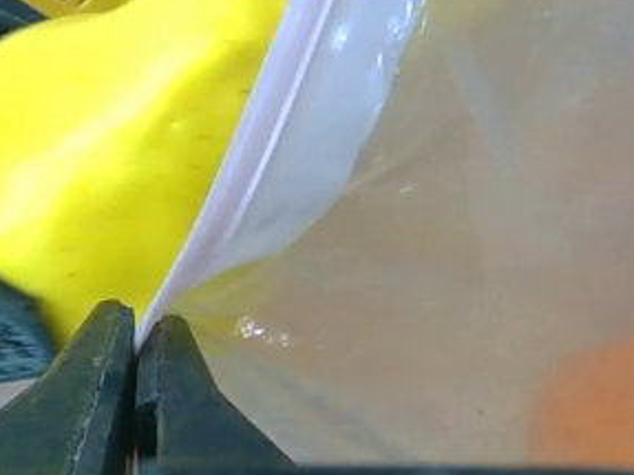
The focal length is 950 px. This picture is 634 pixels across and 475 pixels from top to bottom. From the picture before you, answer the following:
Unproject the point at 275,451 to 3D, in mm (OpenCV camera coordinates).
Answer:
(-4, 20, 91)

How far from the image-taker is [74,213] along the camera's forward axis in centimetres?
14.9

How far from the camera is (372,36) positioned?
0.423ft

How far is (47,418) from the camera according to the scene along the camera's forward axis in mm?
96

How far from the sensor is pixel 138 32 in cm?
15.3

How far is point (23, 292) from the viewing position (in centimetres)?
15.4

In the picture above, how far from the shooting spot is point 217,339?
0.492 ft

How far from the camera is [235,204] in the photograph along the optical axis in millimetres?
129

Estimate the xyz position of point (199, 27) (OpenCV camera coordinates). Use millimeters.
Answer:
(-18, -32, 145)

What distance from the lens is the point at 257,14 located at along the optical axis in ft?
0.472

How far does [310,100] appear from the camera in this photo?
0.128 metres

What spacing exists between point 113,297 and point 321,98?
0.053 m

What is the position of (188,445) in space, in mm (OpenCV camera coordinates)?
(-12, 20, 90)
